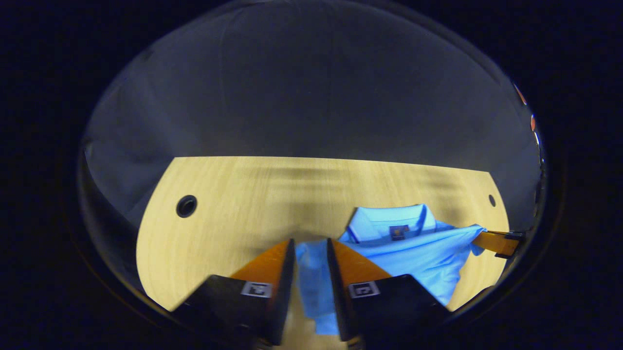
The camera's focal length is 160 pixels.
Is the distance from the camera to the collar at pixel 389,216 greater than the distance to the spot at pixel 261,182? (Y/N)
N
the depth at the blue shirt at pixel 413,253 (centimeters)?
15.9 cm
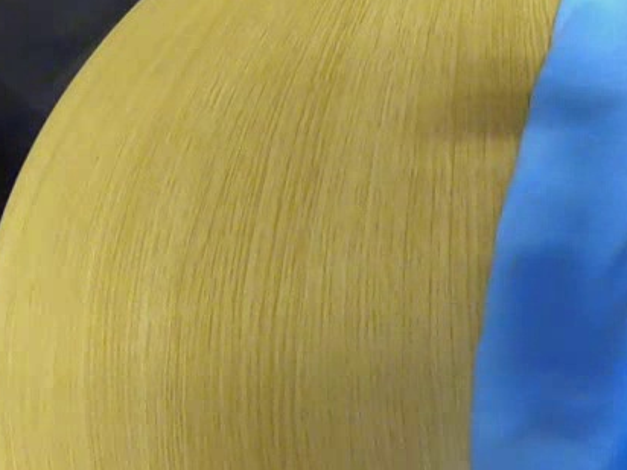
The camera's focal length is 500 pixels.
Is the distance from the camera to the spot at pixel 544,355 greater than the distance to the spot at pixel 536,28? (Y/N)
N
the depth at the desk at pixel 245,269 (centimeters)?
20.1 cm
